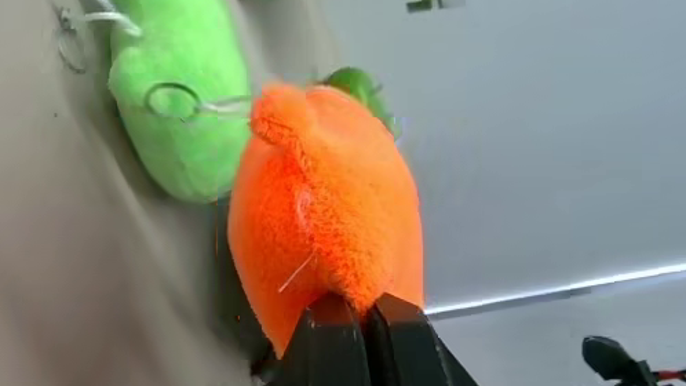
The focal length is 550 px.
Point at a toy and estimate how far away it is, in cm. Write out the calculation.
Pixel: (185, 47)
Edge pixels: (110, 72), (247, 70)
Size in pixels = sqrt((247 - 110)^2 + (72 - 70)^2) = 137 px
True size: about 5.4 cm
Distance from the camera = focal length * true size / size in pixels = 550 * 5.4 / 137 = 21.7 cm
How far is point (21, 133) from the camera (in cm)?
16.0
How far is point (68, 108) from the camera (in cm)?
18.2
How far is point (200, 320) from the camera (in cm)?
24.4
